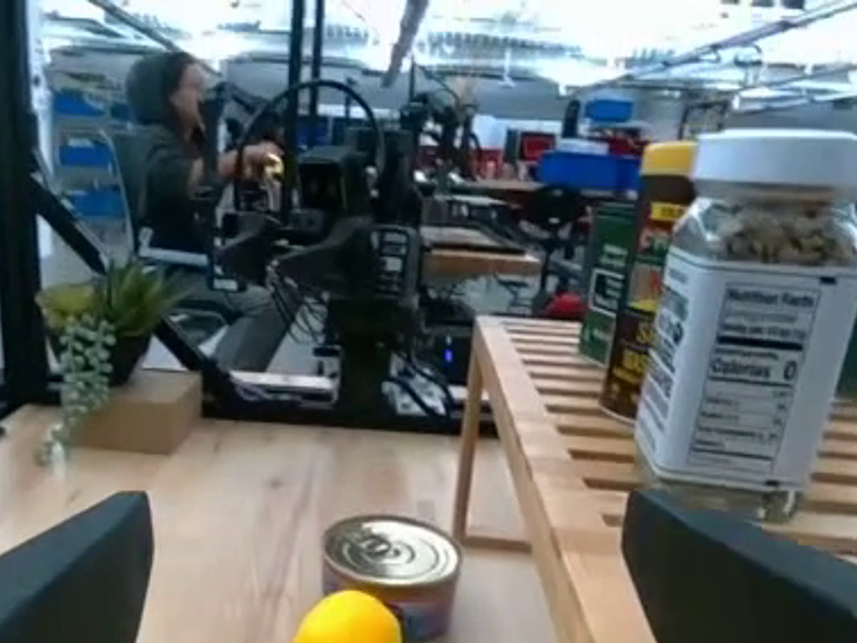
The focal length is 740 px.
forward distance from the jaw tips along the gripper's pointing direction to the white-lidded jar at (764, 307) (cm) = 10.1
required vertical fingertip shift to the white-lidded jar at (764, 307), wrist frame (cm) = 1.2 up
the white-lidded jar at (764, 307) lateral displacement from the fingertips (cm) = 11.0 to the right
